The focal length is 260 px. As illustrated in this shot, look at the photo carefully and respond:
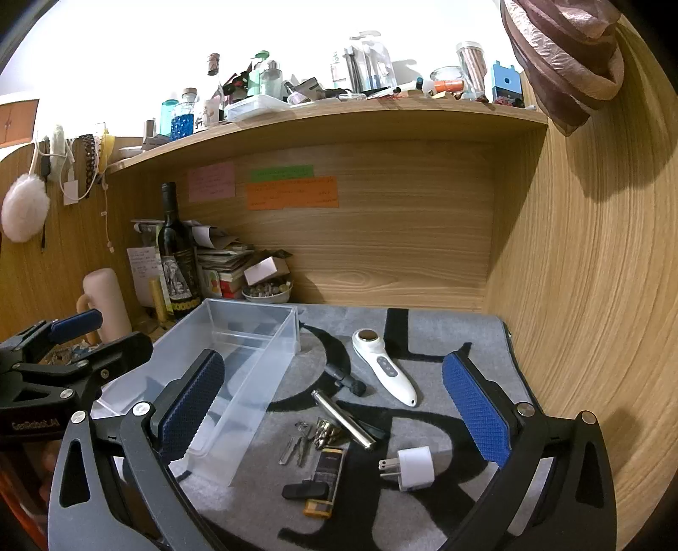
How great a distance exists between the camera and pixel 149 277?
488 mm

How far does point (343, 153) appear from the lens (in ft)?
1.551

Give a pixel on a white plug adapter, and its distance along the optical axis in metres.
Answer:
(409, 468), 0.174 metres

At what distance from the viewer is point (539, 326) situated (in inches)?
10.32

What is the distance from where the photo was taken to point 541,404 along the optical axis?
0.723ft

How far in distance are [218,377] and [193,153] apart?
17.49 inches

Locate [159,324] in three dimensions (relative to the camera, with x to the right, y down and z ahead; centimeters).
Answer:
(-38.7, 9.4, 49.2)

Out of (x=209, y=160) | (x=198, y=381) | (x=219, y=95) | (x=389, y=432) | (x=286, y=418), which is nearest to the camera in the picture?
(x=198, y=381)

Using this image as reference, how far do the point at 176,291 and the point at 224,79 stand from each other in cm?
46.5

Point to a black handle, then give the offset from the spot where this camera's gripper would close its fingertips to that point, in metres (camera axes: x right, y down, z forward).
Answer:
[345, 379], offset (0.016, 0.086, 0.185)

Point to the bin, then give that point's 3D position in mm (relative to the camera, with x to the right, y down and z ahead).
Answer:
(254, 339), at (-126, 93, 408)

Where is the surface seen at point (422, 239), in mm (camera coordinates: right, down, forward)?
(180, -84, 498)

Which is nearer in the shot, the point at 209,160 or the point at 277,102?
the point at 277,102

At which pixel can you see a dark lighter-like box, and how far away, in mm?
(326, 466), 201 mm

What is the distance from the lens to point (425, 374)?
333 mm

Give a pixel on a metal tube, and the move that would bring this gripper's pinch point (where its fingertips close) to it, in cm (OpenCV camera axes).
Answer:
(343,419), offset (1.1, 11.3, 12.7)

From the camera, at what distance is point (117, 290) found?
0.399 metres

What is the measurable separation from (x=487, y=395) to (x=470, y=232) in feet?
1.552

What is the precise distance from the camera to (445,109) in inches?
9.02

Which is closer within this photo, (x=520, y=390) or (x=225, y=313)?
(x=520, y=390)

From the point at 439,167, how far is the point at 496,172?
11.6 cm

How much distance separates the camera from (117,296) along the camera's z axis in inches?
15.60

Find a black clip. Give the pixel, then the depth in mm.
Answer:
(303, 489), 174 mm
